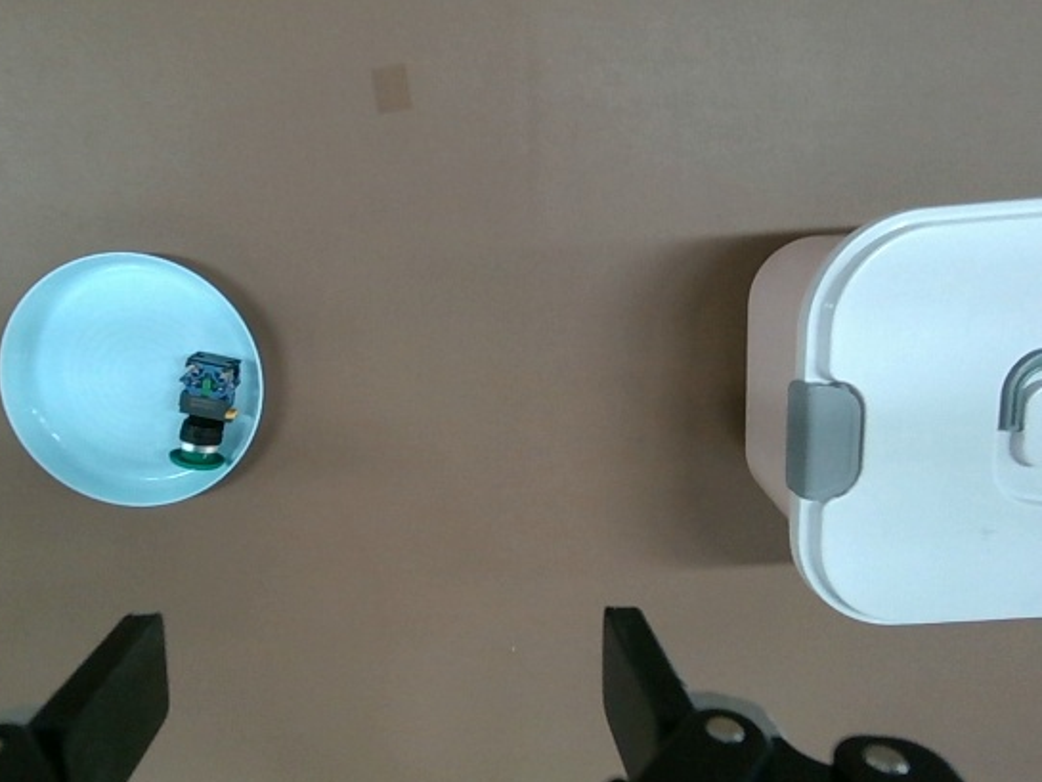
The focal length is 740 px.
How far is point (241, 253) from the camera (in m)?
0.521
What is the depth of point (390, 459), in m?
0.553
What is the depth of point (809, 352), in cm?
38.8
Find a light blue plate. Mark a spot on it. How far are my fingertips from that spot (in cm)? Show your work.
Where the fingertips would meet: pixel (389, 623), depth ~ 16.4 cm
Light blue plate: pixel (100, 339), depth ~ 53.0 cm
Forward = object depth - fingertip depth = 53.0 - 16.4 = 36.6 cm
Right of the fingertips ~ -23.1 cm
Down from the fingertips ~ -6.5 cm
Distance = sqrt(forward**2 + right**2 + down**2) = sqrt(36.6**2 + (-23.1)**2 + (-6.5)**2) = 43.8 cm
